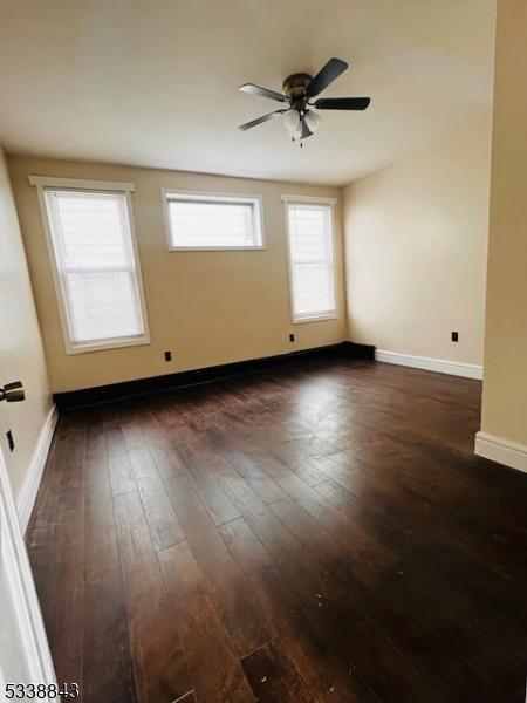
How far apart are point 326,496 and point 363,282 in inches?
154

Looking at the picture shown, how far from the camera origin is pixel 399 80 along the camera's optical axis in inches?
97.6

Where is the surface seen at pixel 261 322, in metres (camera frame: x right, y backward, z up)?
(-0.03, -4.77, 0.41)

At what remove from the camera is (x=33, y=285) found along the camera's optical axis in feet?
11.3

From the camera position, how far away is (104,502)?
197 centimetres

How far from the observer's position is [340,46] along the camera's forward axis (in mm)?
2092

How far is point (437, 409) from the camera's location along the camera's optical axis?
2.95 m

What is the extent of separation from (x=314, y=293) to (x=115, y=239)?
9.52 ft

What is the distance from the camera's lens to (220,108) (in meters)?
2.68

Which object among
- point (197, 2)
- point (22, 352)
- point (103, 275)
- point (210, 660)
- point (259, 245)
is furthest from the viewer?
point (259, 245)

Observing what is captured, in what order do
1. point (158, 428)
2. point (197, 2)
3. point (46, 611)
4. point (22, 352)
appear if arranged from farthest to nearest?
point (158, 428) > point (22, 352) > point (197, 2) > point (46, 611)

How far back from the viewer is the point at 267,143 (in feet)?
11.0

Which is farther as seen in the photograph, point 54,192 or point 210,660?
point 54,192

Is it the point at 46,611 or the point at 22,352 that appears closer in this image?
the point at 46,611

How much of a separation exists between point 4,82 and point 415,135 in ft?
11.7

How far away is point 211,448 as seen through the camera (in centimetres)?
254

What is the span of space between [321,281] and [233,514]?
419 centimetres

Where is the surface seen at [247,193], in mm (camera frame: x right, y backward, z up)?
(-213, -4484, 2118)

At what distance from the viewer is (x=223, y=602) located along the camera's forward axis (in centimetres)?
126

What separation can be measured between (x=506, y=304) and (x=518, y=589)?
4.54ft

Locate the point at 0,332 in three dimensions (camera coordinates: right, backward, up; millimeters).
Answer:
(-1557, -1975, 114)

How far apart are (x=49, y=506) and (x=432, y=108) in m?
4.23
